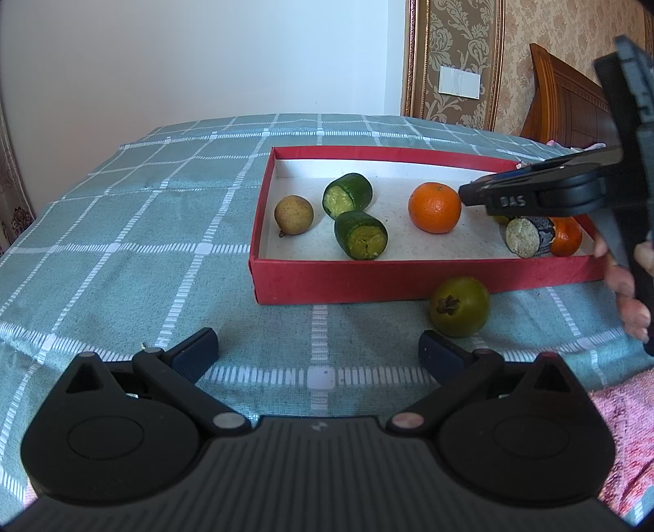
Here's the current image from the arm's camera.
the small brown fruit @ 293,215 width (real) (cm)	3
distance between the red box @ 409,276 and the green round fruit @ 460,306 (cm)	3
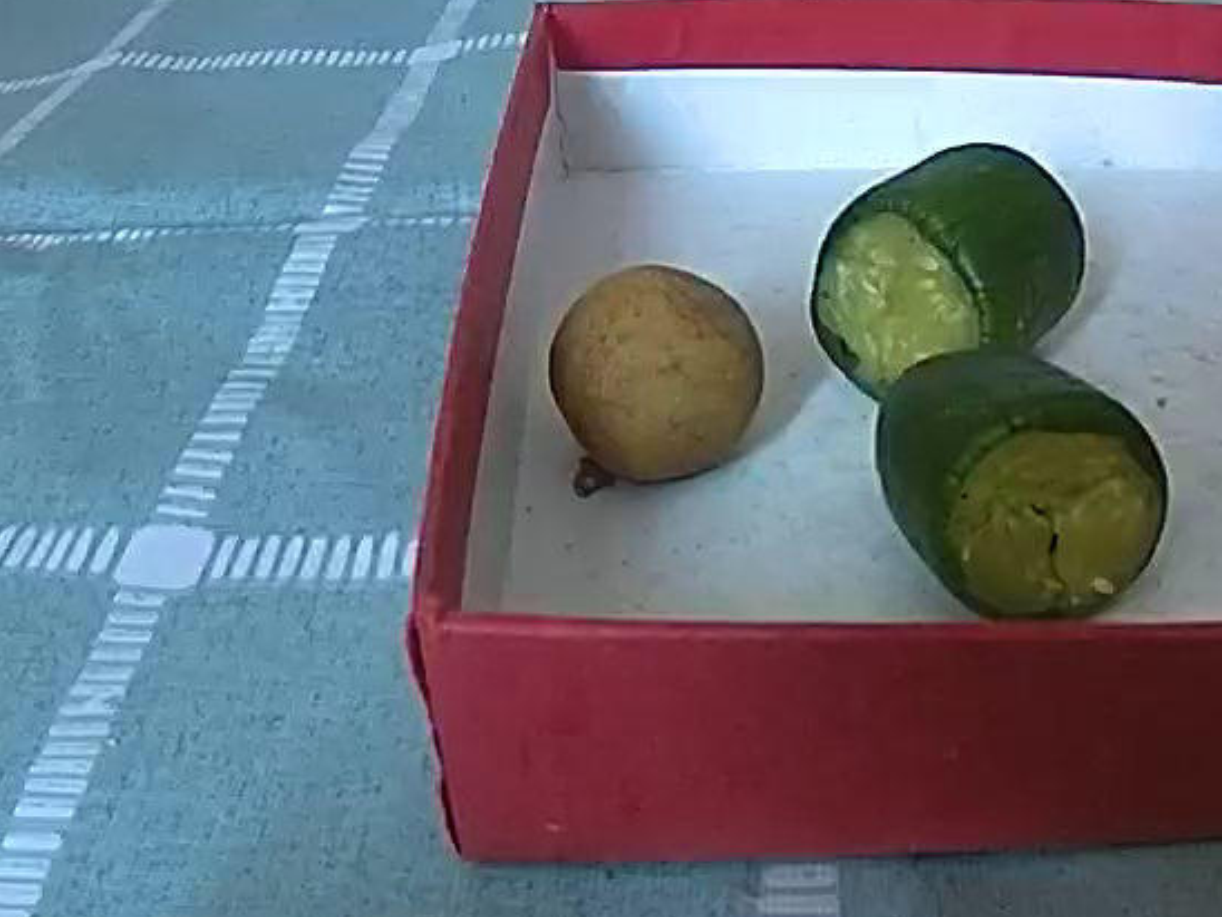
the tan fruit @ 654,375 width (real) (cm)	3
